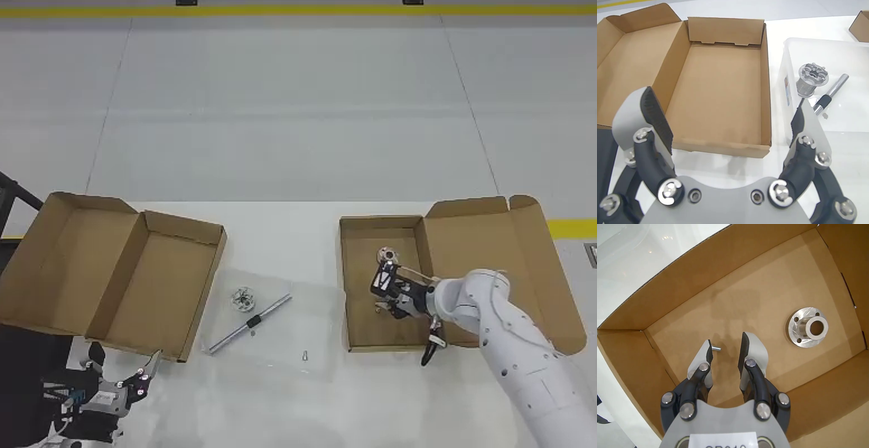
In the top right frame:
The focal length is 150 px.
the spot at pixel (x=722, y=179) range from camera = 0.268 m
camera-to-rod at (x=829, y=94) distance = 0.337 m
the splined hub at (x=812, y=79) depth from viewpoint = 0.300 m
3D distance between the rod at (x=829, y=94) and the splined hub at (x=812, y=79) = 0.069 m
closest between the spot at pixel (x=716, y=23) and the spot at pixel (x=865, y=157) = the spot at pixel (x=865, y=157)
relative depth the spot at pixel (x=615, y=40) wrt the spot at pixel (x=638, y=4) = -0.976 m
